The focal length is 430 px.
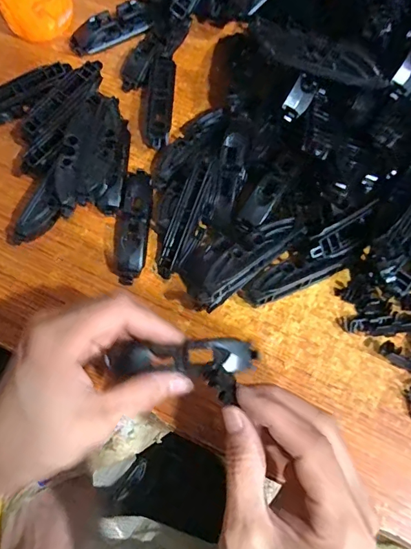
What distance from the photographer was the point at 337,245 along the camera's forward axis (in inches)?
10.86

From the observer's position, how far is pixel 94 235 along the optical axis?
303mm

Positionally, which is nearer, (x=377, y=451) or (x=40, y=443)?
(x=40, y=443)

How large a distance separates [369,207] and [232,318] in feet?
0.360

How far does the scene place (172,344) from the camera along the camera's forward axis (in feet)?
0.723

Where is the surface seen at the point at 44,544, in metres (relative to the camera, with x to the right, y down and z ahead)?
(-0.151, 0.254, 0.373)

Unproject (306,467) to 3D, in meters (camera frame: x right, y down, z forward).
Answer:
(0.043, 0.083, 0.182)

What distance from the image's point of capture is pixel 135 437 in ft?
1.607

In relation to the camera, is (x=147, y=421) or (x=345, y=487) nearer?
(x=345, y=487)

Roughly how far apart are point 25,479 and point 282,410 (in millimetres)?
123

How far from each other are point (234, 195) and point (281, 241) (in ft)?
0.152

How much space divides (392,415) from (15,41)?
40.4cm

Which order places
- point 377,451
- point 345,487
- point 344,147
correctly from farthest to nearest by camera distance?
point 344,147
point 377,451
point 345,487

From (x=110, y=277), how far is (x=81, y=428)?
0.124 metres

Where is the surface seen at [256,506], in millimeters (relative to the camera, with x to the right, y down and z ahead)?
(23, 104, 188)

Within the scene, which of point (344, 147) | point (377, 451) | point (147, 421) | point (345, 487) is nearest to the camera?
point (345, 487)

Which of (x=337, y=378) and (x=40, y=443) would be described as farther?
(x=337, y=378)

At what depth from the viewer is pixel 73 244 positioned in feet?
0.985

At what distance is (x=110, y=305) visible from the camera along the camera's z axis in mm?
199

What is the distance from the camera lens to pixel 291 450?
18.8 cm

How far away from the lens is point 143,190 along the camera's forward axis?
0.307 metres

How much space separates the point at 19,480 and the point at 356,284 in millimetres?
236

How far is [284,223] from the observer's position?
27.8 centimetres
